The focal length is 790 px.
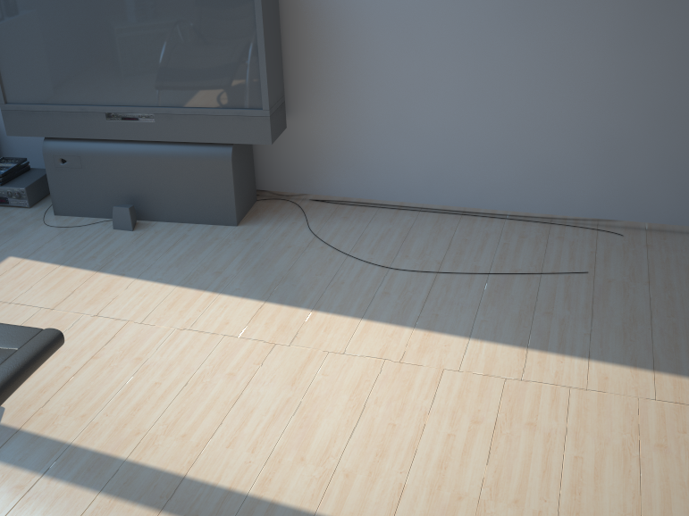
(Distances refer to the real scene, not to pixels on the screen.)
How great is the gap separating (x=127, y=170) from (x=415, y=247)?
5.77 ft

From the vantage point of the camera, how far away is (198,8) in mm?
4172

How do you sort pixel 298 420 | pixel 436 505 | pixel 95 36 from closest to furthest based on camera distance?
pixel 436 505 < pixel 298 420 < pixel 95 36

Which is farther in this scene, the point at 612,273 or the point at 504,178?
the point at 504,178

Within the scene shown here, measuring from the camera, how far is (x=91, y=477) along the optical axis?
2.75 metres

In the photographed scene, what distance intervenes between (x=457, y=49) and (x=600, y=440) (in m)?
2.30

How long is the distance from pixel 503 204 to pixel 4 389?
10.5 feet

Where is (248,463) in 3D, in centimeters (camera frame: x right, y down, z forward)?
(-34, 74, 280)

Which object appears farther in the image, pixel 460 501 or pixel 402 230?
pixel 402 230

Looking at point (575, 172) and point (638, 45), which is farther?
point (575, 172)

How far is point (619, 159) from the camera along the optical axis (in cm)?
432

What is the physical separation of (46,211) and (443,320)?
8.99 feet

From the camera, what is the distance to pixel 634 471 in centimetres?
273

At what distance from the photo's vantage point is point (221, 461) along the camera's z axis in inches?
111

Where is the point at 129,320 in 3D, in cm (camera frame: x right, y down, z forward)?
(-102, 30, 371)

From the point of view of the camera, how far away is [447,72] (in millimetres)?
4382

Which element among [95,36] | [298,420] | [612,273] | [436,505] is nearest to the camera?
[436,505]

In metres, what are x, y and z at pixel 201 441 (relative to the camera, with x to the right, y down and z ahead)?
(-0.53, 0.69, 2.92)

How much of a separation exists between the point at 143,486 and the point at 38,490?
37 centimetres

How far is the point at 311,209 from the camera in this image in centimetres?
485

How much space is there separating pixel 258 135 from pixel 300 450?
2.10 metres

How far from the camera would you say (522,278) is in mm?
3988

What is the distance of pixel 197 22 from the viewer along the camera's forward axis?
13.8ft
